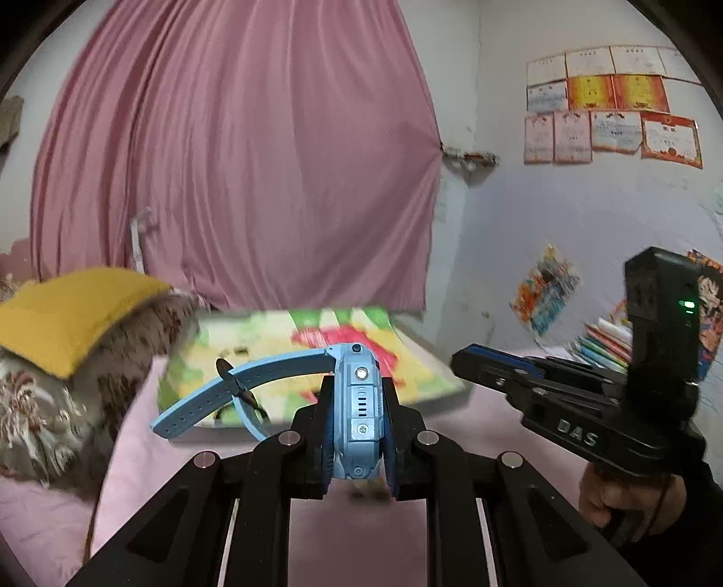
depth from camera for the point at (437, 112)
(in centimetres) 120.2 centimetres
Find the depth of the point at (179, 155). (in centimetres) 93.8 centimetres
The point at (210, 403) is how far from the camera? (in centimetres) 11.8 centimetres
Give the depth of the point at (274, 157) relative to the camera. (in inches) 41.9 inches
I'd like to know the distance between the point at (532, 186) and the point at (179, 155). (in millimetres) 1649 millimetres
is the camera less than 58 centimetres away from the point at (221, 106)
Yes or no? no
